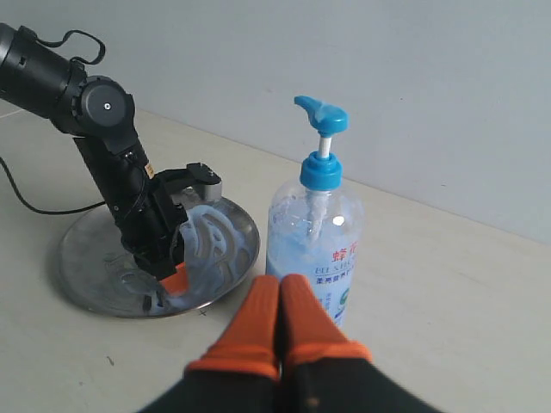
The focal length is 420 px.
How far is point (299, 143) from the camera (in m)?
0.797
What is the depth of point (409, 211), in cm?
69.7
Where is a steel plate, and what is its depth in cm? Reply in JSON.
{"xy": [95, 259], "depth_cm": 56.4}
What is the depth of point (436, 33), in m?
0.586
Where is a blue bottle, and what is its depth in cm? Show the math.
Pixel: (314, 233)
Endpoints: (272, 201), (362, 218)
Size in the image = √((362 - 272)² + (218 - 201)²) = 92 px
Actual size ≈ 8.5 cm
Distance from the camera = focal length × actual size / size in the image = 420 × 8.5 / 92 = 38.8 cm
